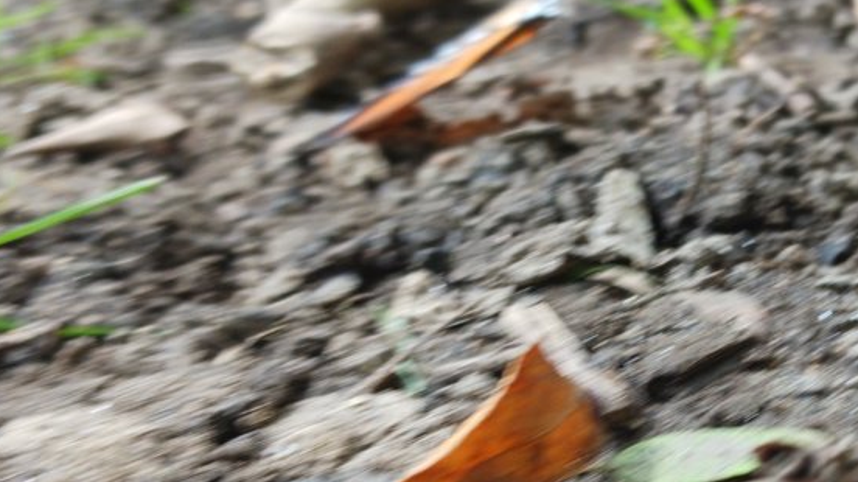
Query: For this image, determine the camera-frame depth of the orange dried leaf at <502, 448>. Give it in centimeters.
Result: I'd estimate 18.5 cm.
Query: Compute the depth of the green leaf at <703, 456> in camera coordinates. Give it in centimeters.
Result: It's 18.9 cm away.
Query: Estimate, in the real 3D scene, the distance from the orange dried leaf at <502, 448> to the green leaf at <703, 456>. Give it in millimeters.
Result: I'd say 18 mm.
